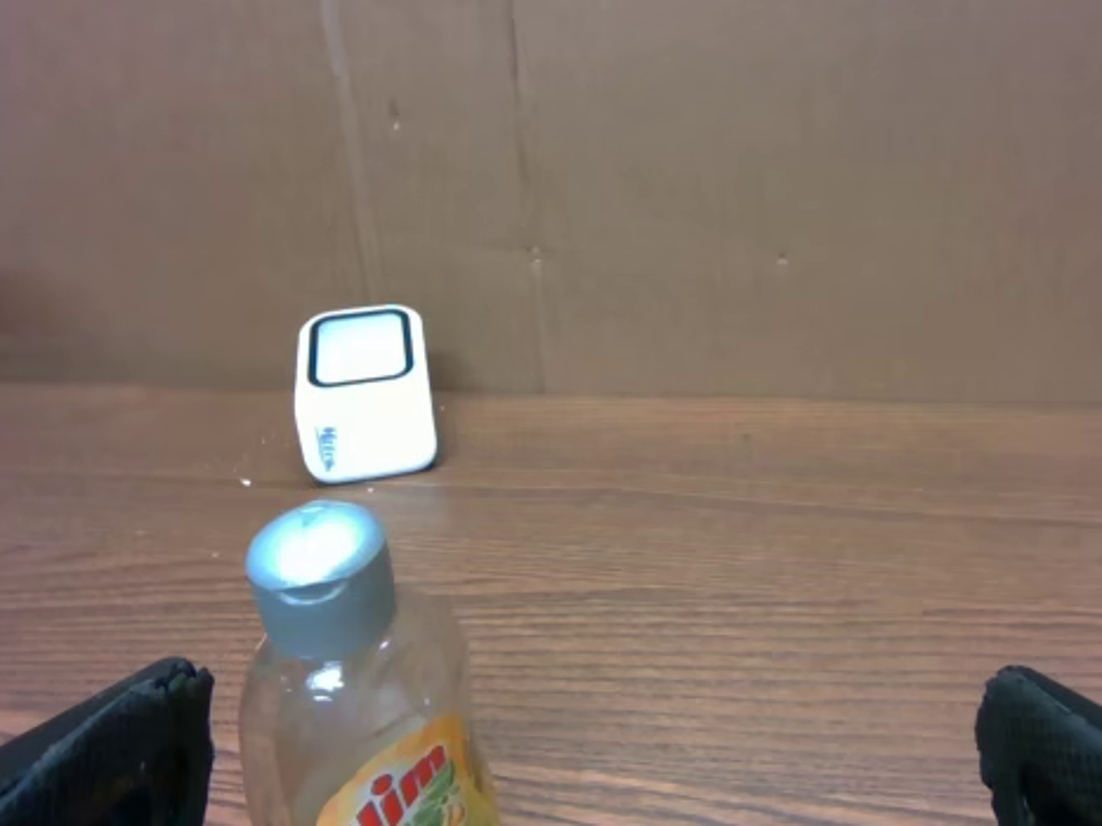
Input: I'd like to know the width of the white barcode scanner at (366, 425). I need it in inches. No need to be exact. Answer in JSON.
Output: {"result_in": 3}
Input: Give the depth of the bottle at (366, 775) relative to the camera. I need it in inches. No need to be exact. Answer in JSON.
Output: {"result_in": 7}
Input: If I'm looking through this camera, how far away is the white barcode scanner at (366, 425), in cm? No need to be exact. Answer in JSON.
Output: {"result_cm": 51}
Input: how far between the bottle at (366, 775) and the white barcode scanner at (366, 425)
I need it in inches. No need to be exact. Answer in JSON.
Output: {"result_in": 14}
